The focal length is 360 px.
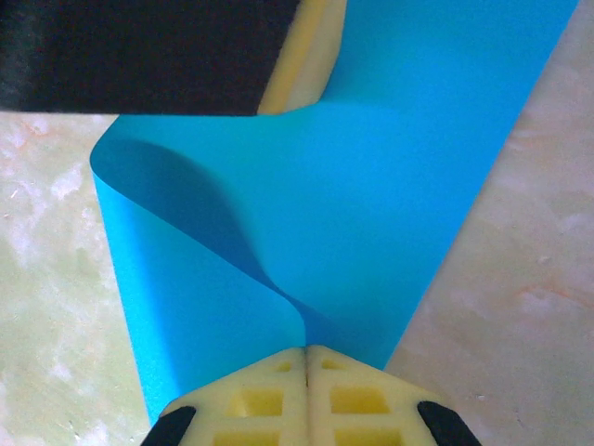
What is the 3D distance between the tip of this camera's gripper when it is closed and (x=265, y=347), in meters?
0.01

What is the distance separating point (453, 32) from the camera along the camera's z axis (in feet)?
0.29

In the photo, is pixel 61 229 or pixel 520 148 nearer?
pixel 520 148

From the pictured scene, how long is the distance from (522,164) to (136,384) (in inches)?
4.86

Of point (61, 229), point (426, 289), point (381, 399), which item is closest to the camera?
point (381, 399)

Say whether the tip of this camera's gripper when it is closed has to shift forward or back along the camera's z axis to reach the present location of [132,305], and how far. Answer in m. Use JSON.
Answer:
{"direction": "forward", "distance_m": 0.018}

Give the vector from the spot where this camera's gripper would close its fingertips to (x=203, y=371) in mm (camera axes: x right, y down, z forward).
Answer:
(-30, 6, 11)

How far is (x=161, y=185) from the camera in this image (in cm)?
10.9

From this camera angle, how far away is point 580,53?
8.2 centimetres

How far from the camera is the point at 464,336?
0.285ft

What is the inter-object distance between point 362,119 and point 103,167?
0.270 feet

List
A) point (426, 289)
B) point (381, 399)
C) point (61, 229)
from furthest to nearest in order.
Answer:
point (61, 229) → point (426, 289) → point (381, 399)

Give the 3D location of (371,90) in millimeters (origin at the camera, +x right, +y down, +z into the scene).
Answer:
(19, -34, 93)

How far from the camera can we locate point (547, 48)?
0.273ft

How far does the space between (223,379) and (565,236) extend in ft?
0.27

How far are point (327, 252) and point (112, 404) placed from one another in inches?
3.32

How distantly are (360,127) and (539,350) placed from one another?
0.07 metres

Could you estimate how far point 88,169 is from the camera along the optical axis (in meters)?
0.12

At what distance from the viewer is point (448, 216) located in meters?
0.09

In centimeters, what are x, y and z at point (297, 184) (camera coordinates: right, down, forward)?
(-0.1, -1.0, 9.7)

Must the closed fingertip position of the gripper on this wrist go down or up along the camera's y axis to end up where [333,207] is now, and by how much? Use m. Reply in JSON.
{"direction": "up", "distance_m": 0.041}

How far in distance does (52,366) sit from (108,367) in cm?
2.3

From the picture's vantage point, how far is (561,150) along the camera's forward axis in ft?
0.27

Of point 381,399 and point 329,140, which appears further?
point 329,140

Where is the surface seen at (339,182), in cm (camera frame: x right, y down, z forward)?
(1.0, -1.1, 9.4)

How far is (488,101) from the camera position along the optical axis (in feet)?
0.28
